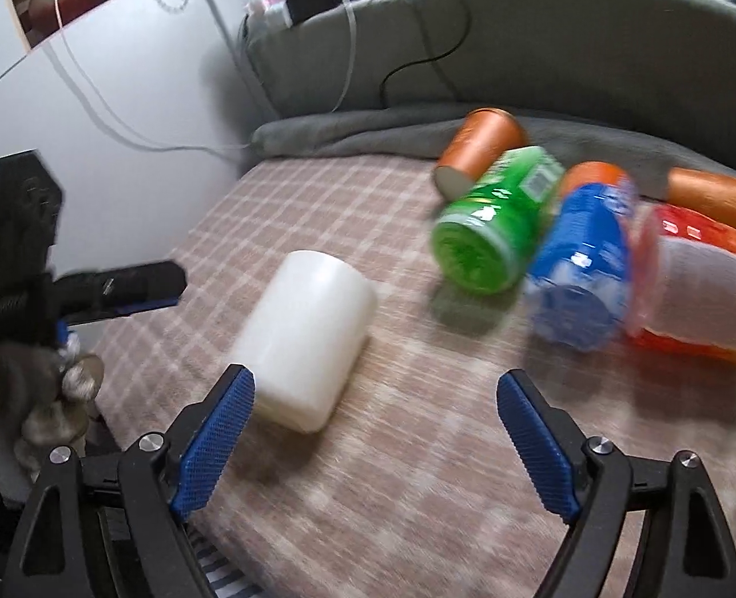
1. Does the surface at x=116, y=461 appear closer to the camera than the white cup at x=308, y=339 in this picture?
Yes.
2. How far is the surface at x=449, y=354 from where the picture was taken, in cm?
Close to 22.6cm.
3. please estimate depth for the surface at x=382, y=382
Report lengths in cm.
About 22.8cm from the camera.
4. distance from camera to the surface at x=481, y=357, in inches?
The surface at x=481, y=357 sits about 8.5in away.
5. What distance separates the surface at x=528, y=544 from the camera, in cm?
It's about 13.4cm away.
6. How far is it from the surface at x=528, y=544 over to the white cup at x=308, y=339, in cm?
approx 16.4cm
